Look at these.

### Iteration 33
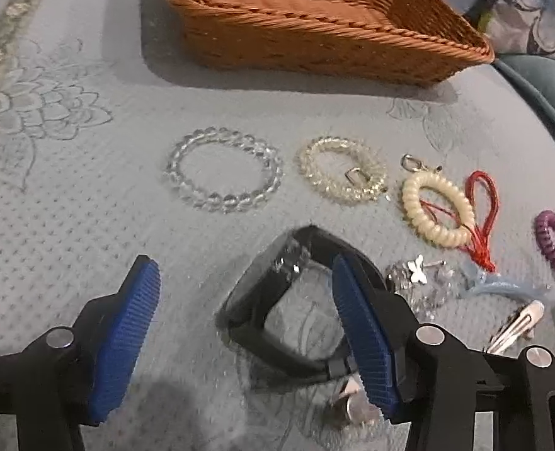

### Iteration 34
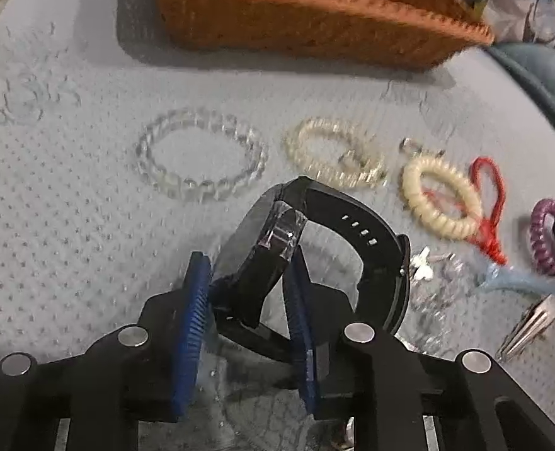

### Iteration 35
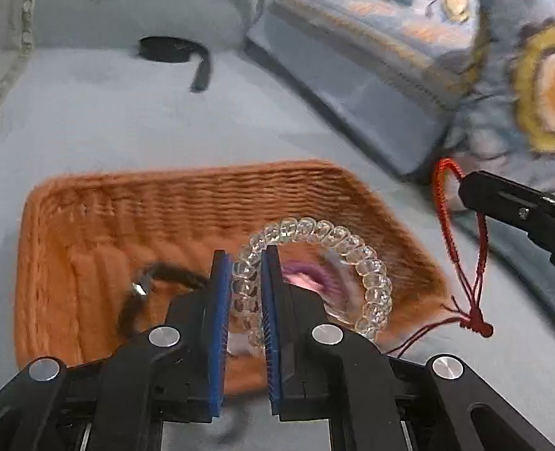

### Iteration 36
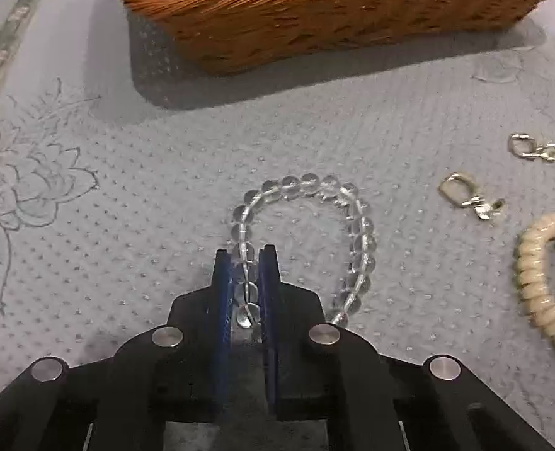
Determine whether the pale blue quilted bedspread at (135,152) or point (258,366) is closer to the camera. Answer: point (258,366)
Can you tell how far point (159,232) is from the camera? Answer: 0.141 m
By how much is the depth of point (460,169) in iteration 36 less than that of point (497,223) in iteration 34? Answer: 0.059 m
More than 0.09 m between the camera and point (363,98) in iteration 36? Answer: yes
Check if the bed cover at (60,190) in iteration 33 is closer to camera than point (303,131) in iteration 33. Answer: yes
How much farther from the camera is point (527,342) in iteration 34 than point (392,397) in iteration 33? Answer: 0.099 m
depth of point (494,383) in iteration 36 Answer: 0.107 m
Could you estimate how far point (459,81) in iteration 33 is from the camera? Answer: 0.371 m
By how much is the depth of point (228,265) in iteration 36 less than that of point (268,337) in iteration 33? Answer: 0.021 m
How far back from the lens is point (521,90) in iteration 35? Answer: 0.388 m
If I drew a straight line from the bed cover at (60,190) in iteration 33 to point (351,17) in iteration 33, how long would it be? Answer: 0.324 m
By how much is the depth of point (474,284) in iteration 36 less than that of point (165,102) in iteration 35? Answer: 0.476 m
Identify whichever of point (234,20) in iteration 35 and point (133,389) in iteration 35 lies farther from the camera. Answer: point (234,20) in iteration 35
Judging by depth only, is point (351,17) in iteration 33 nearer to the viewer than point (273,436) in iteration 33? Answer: no
